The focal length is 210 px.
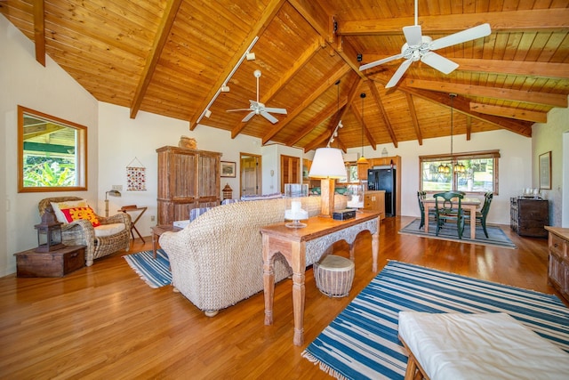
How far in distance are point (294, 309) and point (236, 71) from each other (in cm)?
459

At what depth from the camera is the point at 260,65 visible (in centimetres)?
445

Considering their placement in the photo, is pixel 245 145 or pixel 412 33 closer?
pixel 412 33

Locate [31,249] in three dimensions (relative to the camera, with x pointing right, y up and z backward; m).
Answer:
(-3.38, -0.80, -2.86)

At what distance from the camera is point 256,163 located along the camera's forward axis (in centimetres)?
754

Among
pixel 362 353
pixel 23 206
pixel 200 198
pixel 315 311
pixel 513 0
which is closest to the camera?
pixel 362 353

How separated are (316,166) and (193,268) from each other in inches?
59.4

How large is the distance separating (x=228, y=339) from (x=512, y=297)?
283 centimetres

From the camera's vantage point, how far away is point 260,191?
728 centimetres

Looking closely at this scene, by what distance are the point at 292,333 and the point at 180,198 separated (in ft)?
12.9

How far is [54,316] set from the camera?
1.89 metres

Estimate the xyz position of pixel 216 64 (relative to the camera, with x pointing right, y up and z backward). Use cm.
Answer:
(-133, 246, -420)

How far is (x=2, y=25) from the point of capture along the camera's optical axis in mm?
2680

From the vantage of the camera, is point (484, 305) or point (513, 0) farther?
point (513, 0)

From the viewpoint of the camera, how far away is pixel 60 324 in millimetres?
1785

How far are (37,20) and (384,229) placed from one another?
728 cm

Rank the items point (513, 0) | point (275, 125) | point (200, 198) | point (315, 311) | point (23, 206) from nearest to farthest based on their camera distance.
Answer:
point (315, 311) < point (513, 0) < point (23, 206) < point (200, 198) < point (275, 125)

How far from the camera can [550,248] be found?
241 centimetres

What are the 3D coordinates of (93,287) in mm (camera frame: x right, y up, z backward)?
(-2179, -1107, -2443)

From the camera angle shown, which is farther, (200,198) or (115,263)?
(200,198)

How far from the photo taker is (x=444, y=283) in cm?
251

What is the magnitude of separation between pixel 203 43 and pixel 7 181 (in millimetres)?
3410

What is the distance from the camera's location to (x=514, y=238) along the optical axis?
4.62 m
